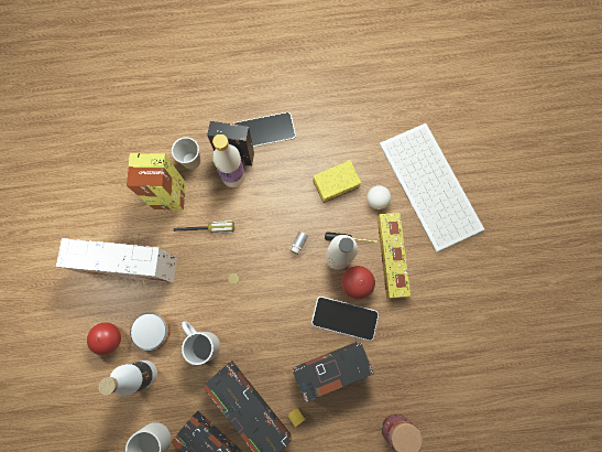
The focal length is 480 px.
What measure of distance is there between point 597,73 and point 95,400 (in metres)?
1.48

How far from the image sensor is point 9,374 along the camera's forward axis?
1.09 metres

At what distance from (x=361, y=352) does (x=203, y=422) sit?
37.1 cm

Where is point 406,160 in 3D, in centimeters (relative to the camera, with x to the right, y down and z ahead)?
(26.1, -16.2, 119.3)

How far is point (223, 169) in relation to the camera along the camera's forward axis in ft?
3.45

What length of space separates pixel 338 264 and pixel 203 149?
17.99 inches

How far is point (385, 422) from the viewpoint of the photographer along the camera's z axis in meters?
1.06

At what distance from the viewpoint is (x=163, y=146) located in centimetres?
120.6

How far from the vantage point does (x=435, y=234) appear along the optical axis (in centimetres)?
115.7

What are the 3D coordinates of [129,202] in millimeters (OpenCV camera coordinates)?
(-425, -59, 1174)

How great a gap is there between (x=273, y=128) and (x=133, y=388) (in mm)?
681

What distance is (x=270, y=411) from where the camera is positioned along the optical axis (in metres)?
1.04

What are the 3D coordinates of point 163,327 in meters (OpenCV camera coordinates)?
(-0.311, 0.230, 1.081)

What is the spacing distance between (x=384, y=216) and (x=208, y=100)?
539 mm

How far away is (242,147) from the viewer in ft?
3.52

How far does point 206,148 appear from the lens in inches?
47.51

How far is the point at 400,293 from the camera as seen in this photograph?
3.630 feet

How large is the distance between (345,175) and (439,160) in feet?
0.80
